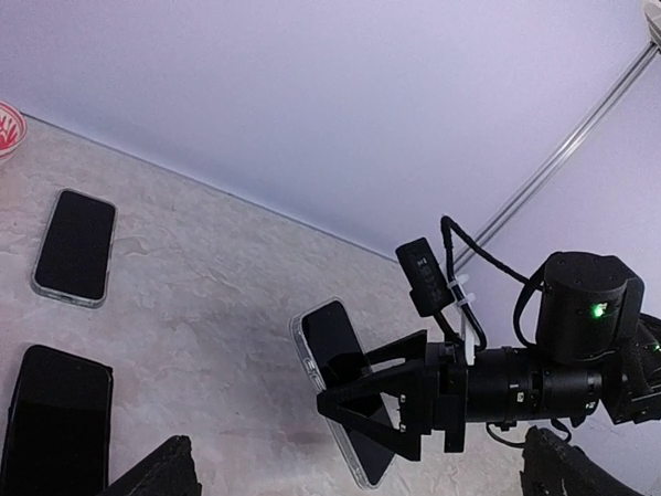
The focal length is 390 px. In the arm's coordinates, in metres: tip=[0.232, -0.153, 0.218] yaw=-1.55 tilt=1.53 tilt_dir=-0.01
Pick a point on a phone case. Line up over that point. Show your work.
Phone case: at (342, 439)
Spot straight below the gripper: below the image
Error right in the image ≈ 0.086 m
Error up in the image ≈ 0.116 m
Image right, in the arm's axes = (cos(yaw), sin(yaw)) = (cos(-1.55), sin(-1.55)) = (0.021, -1.000)
Image up, in the arm's axes = (-sin(yaw), cos(yaw)) = (1.000, 0.021)
Move = error right * image right + error up * image up = 0.086 * (0.021, -1.000) + 0.116 * (1.000, 0.021) = (0.118, -0.084) m
Goal = tip + move = (0.232, -0.153) + (0.118, -0.084) = (0.350, -0.237) m
Distance to move = sqrt(0.118^2 + (-0.084)^2) = 0.145 m
Lined up before the move (within 0.02 m)? 0.145 >= 0.02, so no
